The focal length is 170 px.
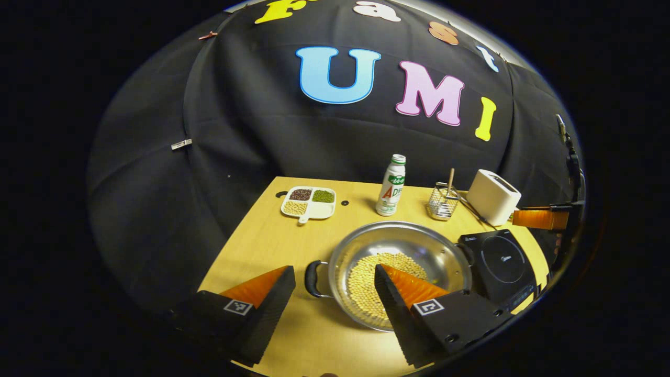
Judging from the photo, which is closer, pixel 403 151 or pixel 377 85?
pixel 377 85

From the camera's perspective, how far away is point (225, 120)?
538 millimetres

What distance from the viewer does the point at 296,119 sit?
590 mm

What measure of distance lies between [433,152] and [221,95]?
3.284 feet

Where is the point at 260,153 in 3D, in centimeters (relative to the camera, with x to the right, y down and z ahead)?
(-31.4, -18.2, 64.9)

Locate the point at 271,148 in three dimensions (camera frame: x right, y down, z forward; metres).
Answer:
(-0.260, -0.198, 0.635)

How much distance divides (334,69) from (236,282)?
806 millimetres

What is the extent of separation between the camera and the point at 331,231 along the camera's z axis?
0.427 meters

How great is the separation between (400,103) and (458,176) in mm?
516

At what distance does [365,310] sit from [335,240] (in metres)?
0.212

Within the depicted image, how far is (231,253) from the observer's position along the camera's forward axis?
0.314 m

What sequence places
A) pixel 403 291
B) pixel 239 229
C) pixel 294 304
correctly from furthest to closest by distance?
pixel 239 229
pixel 294 304
pixel 403 291

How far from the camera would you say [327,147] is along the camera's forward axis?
675 mm

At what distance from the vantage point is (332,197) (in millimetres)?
548

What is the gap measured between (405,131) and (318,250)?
0.637 metres

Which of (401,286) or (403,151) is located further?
(403,151)

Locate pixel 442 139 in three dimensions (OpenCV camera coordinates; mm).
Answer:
(505, -276, 632)

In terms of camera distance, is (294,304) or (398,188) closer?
(294,304)

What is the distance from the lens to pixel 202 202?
22.90 inches

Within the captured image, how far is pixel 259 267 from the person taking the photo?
0.299 m

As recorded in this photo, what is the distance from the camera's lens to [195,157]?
53.5 centimetres

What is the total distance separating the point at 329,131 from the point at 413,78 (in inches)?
18.64

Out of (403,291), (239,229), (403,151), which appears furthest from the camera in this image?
(403,151)
